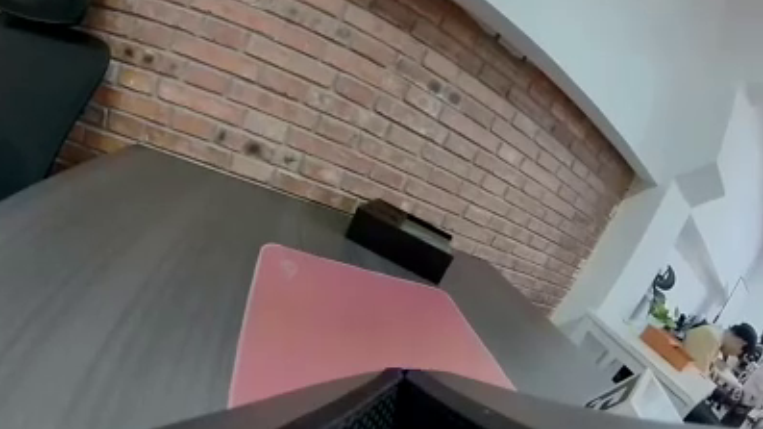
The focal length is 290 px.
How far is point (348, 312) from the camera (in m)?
0.416
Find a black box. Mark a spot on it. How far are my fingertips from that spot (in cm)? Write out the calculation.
Where the fingertips would meet: at (419, 364), depth: about 11.0 cm
Black box: at (394, 235), depth: about 65.3 cm
Ahead = object depth - fingertip depth = 65.3 - 11.0 = 54.3 cm
Right of the fingertips: about -1.9 cm
Down from the fingertips: about -4.4 cm
Distance = sqrt(ahead^2 + right^2 + down^2) = sqrt(54.3^2 + (-1.9)^2 + (-4.4)^2) = 54.5 cm
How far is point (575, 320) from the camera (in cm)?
127.5
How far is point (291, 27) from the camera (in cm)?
59.5
